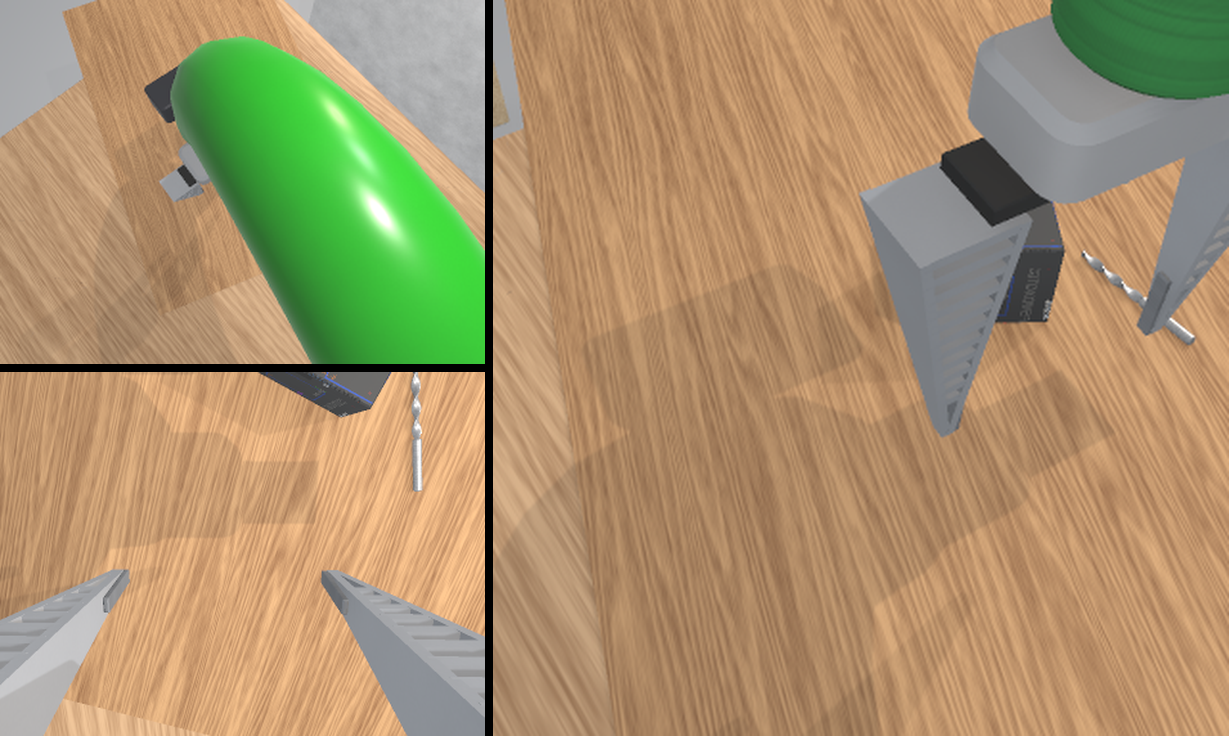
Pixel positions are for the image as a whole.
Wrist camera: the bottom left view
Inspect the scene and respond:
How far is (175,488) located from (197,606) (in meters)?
0.077

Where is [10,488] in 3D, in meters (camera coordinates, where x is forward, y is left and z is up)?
(0.217, 0.142, 0.040)

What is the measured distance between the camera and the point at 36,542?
0.743 feet

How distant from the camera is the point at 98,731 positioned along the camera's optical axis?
0.872 feet

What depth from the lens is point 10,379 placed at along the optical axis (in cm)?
20.1

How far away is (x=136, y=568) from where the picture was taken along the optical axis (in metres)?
0.234

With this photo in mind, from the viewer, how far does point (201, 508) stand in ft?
0.741

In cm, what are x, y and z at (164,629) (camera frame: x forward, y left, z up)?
(24.6, 5.2, -5.0)

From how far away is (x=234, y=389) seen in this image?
209 millimetres

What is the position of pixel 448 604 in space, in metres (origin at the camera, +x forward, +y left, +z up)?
(0.250, -0.130, -0.031)

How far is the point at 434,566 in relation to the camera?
24.3 centimetres

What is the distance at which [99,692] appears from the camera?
0.841ft

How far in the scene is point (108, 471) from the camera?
21.7cm
